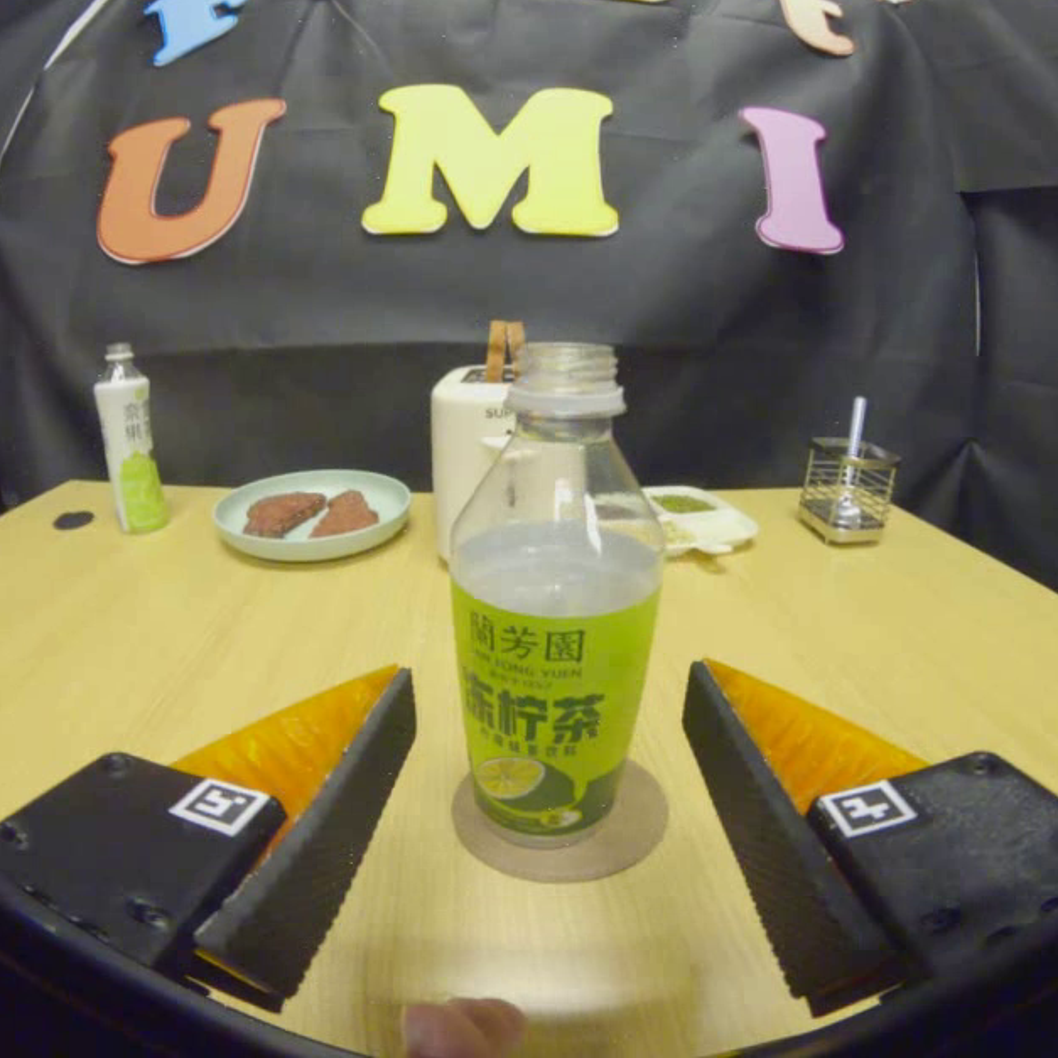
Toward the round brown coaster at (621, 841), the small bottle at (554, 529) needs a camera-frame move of 30 millimeters right, 161 millimeters down and 37 millimeters forward.
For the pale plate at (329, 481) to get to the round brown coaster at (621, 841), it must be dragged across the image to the right.
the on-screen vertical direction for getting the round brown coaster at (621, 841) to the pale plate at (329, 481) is up
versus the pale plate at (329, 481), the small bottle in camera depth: closer
